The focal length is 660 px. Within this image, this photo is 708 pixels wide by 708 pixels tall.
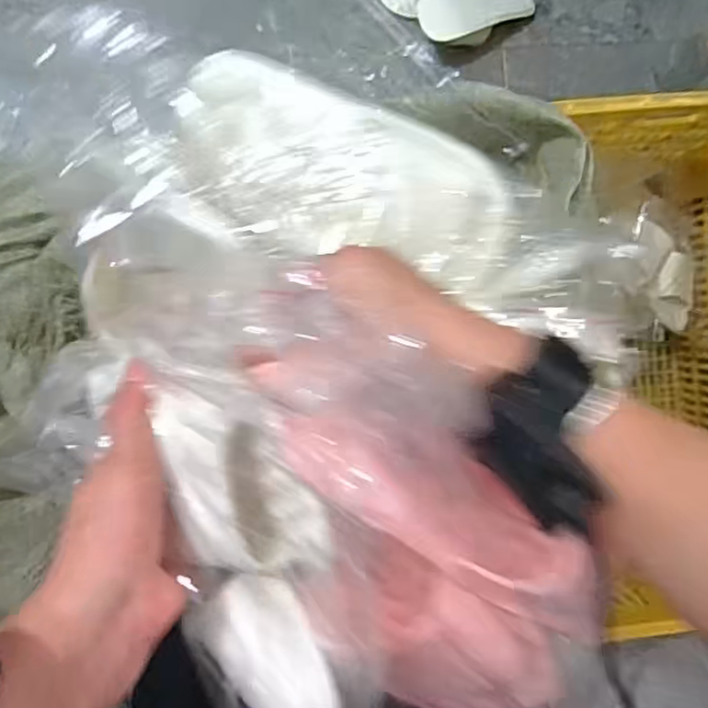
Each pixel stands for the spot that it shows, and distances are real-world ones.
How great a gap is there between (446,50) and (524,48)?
154 millimetres

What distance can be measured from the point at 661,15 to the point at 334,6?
0.61 metres

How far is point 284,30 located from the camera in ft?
3.76

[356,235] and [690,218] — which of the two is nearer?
[356,235]

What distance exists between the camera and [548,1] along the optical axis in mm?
1216

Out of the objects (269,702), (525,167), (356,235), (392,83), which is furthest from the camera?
(525,167)

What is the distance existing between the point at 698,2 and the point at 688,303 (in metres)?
0.59

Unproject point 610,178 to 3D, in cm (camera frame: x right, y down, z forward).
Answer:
(40.6, -27.8, 106.1)

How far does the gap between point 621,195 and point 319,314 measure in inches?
35.18

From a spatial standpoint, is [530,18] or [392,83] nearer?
[392,83]

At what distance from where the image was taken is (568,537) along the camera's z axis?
0.944 feet

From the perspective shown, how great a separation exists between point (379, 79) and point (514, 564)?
19.92 inches

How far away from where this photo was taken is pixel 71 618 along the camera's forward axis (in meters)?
0.27

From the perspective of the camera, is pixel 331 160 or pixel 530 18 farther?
pixel 530 18

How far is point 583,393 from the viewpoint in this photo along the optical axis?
301 millimetres

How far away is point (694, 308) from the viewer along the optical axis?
114.4 centimetres

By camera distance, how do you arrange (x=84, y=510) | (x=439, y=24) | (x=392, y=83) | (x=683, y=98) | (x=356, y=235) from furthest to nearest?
1. (x=439, y=24)
2. (x=683, y=98)
3. (x=392, y=83)
4. (x=356, y=235)
5. (x=84, y=510)

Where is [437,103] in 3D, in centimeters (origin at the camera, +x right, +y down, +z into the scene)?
(8.1, -24.6, 65.1)

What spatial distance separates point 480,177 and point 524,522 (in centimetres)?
28.1

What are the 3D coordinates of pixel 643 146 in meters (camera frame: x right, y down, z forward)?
(0.439, -0.315, 1.018)

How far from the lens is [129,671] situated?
0.29 metres

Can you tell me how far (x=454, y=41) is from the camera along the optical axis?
112.6 centimetres

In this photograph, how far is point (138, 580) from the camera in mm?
296
